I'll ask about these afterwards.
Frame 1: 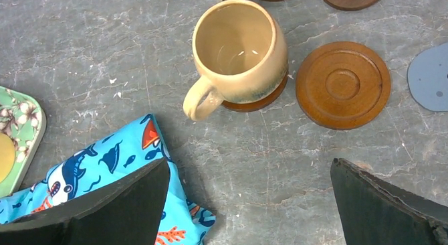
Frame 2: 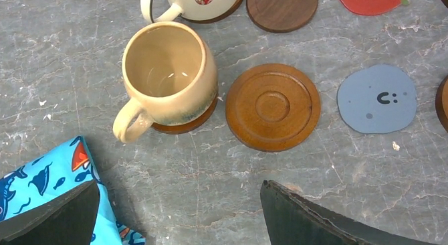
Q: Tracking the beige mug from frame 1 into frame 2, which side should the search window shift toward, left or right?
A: Left.
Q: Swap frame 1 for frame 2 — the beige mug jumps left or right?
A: Left.
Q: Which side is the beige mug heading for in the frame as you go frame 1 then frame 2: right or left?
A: Left.
